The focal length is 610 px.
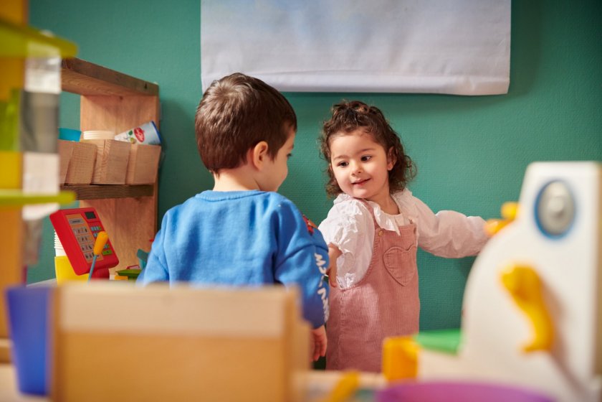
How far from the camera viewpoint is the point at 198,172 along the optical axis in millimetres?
2014

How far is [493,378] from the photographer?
2.37 feet

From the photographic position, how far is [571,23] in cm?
182

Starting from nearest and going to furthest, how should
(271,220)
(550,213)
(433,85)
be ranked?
(550,213) < (271,220) < (433,85)

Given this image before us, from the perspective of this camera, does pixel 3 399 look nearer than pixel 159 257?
Yes

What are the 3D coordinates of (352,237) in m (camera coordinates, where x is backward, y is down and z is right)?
(-1.64, 0.10, 0.14)

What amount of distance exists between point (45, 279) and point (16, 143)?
138 cm

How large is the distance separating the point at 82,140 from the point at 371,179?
81cm

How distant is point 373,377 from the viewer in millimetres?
791

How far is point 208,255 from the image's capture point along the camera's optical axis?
1227mm

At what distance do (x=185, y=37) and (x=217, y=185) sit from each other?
844mm

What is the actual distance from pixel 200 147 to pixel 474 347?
2.68 ft

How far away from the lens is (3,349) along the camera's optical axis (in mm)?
884

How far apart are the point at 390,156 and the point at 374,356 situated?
22.7 inches

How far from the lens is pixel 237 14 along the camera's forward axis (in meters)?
1.91

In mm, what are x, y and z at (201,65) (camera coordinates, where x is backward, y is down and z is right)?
(-1948, -431, -317)

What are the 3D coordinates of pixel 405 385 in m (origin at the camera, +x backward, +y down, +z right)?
(-0.62, 0.19, 0.11)

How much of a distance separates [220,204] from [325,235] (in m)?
0.48

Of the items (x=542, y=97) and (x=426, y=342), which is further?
(x=542, y=97)

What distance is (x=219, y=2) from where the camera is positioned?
6.30 ft

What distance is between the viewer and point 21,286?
85 centimetres

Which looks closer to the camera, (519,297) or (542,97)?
(519,297)

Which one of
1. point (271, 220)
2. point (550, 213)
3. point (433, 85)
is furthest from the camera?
point (433, 85)
